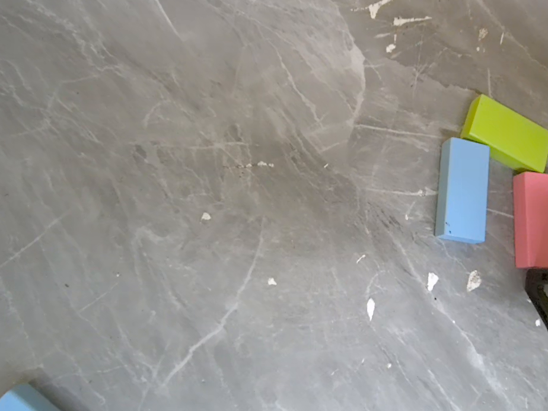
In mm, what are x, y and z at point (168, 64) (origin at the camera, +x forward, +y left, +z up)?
(253, 56, 76)

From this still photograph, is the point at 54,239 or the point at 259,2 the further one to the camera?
the point at 259,2

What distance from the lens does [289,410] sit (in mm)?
221

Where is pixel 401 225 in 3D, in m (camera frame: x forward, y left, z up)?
(0.241, -0.082, -0.011)

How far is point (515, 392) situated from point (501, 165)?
0.143 metres

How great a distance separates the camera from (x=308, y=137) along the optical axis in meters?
0.249

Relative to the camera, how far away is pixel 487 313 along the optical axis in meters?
0.233

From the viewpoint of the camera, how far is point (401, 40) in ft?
0.869

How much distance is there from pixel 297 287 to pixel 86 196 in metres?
0.119

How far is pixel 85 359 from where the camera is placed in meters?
0.224

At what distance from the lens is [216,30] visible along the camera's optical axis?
25.9 cm

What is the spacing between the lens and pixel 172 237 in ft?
0.772

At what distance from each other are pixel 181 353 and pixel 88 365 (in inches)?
1.68

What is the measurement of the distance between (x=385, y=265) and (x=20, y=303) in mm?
189

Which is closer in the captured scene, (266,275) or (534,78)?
(266,275)

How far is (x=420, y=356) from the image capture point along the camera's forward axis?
227mm

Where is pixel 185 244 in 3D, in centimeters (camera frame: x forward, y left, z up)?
(23.5, 4.5, -2.0)

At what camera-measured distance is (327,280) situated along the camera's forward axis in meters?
0.234

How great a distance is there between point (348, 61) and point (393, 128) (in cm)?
5.0

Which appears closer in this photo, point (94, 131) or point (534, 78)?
point (94, 131)

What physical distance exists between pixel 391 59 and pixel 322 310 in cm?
16.2
